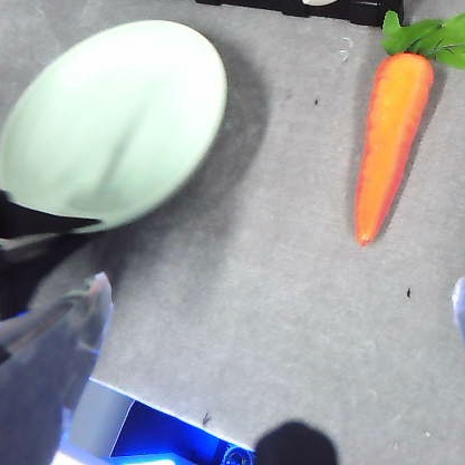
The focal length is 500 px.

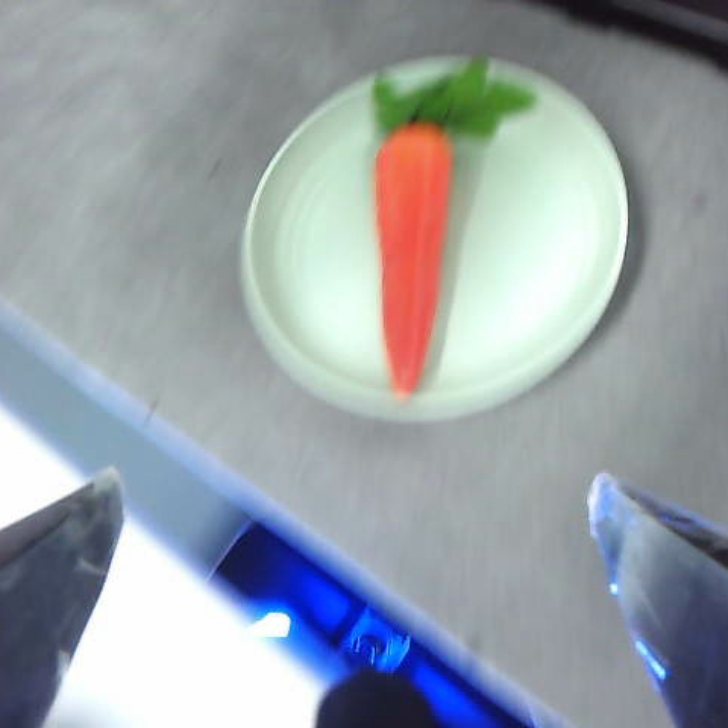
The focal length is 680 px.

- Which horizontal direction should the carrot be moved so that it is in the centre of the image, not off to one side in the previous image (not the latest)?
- Left
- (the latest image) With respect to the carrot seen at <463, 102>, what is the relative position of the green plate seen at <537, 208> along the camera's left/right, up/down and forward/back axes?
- Right by 1.5 in, down by 2.5 in and back by 0.5 in
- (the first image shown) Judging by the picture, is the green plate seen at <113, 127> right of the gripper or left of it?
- Left
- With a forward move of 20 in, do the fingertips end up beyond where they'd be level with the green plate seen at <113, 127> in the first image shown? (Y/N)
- Y
